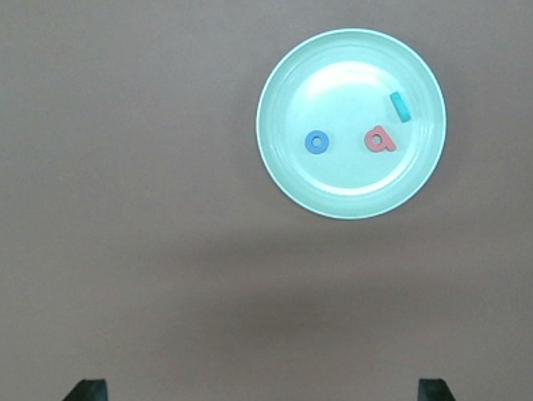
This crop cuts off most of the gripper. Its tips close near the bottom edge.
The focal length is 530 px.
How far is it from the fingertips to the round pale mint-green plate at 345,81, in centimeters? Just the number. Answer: 43.7
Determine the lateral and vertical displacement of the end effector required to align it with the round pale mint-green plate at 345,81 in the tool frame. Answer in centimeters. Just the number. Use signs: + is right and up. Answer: (6.0, 14.5)
